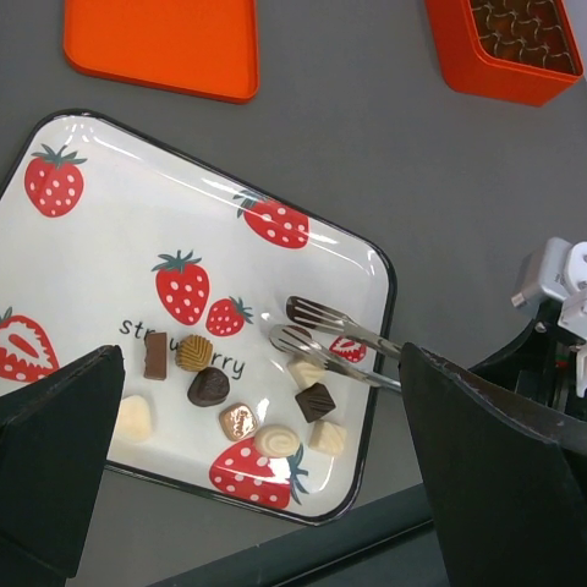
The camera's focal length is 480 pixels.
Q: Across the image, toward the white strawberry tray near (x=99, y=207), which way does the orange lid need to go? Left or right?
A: left
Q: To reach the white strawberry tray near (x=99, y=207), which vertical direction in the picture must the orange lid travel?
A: down
